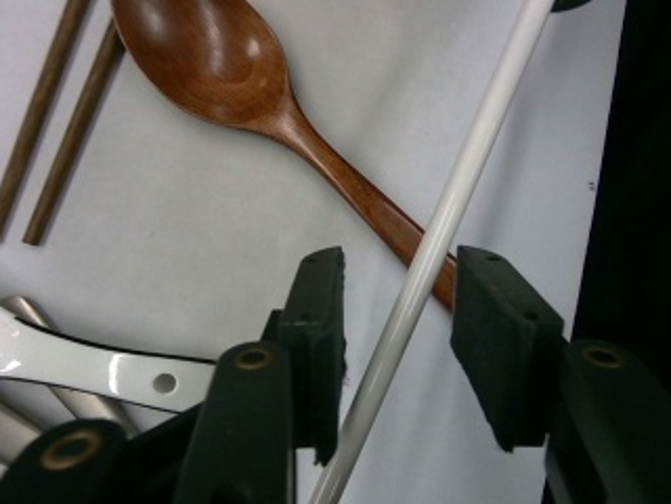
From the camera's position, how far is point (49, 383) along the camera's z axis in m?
0.139

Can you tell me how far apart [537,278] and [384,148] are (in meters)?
0.068

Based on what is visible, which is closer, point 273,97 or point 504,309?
point 504,309

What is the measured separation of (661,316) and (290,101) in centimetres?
18.0

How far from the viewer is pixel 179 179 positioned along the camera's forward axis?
158 millimetres

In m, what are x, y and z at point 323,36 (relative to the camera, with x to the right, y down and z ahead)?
(-0.004, -0.076, 0.162)

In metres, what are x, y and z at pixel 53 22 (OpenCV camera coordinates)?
(-0.100, -0.081, 0.167)

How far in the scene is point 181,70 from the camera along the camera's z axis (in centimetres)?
14.6

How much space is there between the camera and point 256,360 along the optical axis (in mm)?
71

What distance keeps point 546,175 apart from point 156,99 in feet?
0.451

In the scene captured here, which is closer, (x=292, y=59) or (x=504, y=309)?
(x=504, y=309)

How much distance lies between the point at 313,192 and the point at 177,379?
73 mm

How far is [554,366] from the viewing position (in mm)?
71

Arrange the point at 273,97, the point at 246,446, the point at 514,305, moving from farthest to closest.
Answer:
1. the point at 273,97
2. the point at 514,305
3. the point at 246,446

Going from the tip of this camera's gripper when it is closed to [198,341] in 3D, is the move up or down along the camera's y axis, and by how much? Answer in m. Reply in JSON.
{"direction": "down", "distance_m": 0.021}

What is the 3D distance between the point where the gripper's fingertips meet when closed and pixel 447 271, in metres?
0.035

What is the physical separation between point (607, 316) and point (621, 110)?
9.2 cm

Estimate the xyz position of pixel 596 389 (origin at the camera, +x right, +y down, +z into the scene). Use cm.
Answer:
(3.5, 1.8, 5.9)

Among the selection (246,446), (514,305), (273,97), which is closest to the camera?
(246,446)

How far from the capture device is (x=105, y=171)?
6.25 inches

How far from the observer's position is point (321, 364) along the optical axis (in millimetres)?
74

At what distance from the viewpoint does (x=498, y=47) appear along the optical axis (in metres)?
0.159

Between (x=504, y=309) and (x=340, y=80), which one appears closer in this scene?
(x=504, y=309)

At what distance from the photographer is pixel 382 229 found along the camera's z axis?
0.473ft

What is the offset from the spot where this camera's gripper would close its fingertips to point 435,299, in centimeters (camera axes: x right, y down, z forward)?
(1.6, 0.8, 3.5)

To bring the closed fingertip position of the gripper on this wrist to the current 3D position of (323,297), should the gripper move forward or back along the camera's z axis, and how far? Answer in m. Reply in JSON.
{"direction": "back", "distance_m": 0.030}
